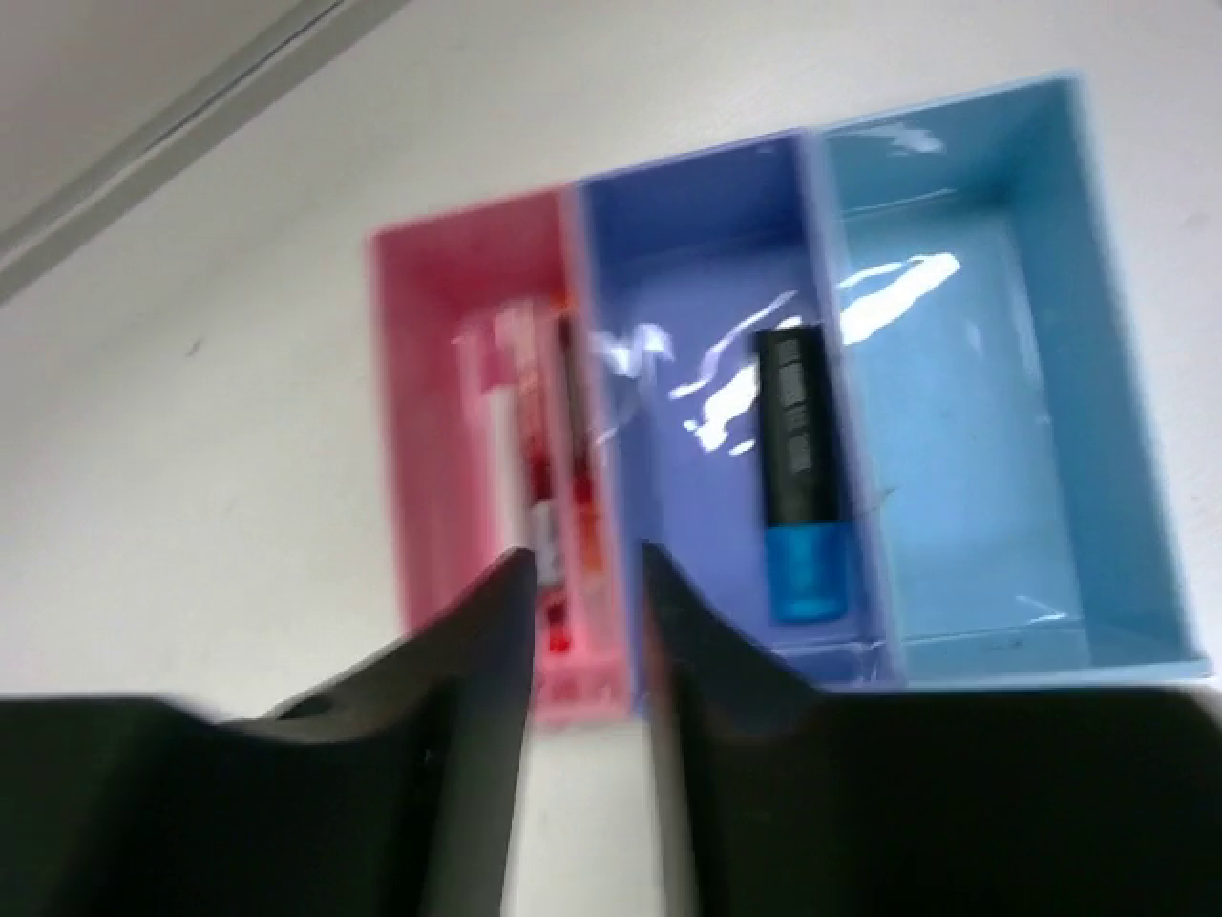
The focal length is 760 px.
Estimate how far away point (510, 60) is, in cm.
33.2
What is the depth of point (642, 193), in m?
0.25
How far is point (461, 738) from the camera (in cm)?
7.9
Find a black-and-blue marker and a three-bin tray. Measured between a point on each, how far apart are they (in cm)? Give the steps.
Black-and-blue marker: at (795, 472), depth ≈ 26.2 cm
Three-bin tray: at (1083, 362), depth ≈ 22.7 cm
Offset in the image plane ≈ 8.7 cm
Depth offset = 26.2 − 22.7 = 3.5 cm
Total distance = √(offset in the image plane² + depth offset²) = √(8.7² + 3.5²) = 9.4 cm
